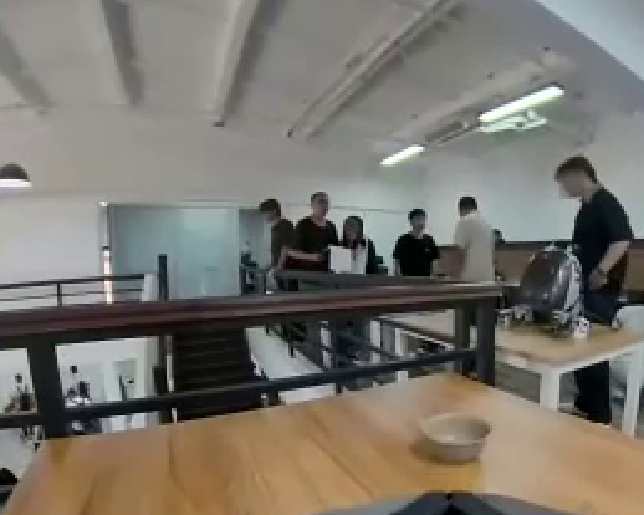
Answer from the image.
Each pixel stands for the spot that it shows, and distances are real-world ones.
* **straight-line distance the point at (200, 21) to the point at (172, 1):** 0.43 meters
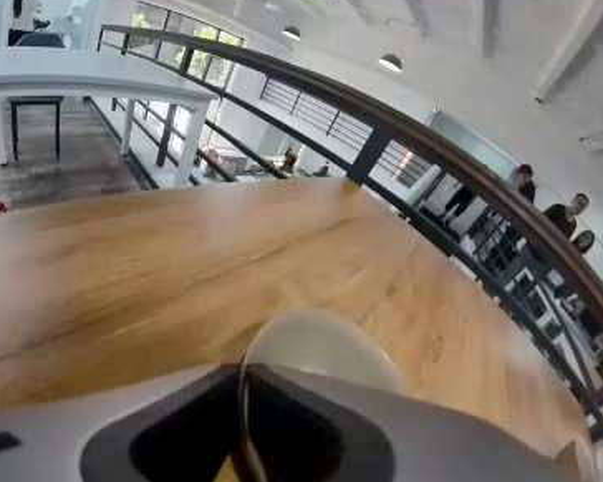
* **straight-line distance the point at (19, 265) to the point at (154, 67):** 1.47 meters
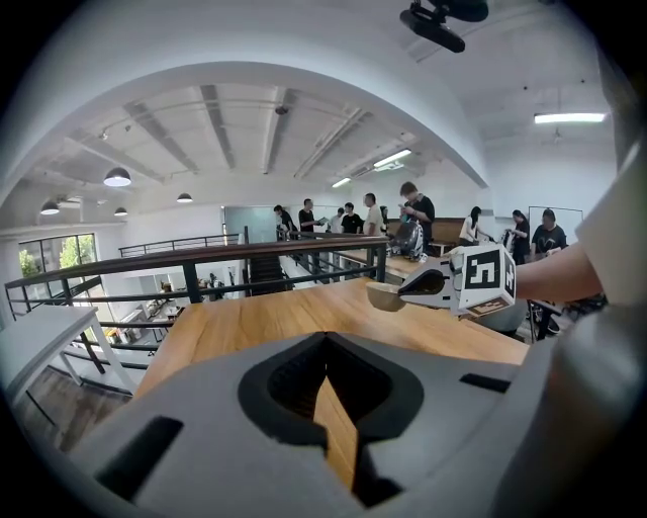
* **straight-line distance the point at (408, 243) to the point at (366, 142):** 3.46 meters
